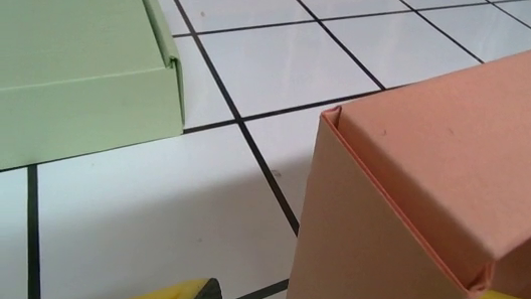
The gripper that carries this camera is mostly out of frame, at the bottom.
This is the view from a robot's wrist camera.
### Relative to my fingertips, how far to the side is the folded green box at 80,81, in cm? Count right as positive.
-10.4

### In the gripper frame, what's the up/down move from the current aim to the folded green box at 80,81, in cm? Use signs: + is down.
-2.5

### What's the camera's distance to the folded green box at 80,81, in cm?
16.8

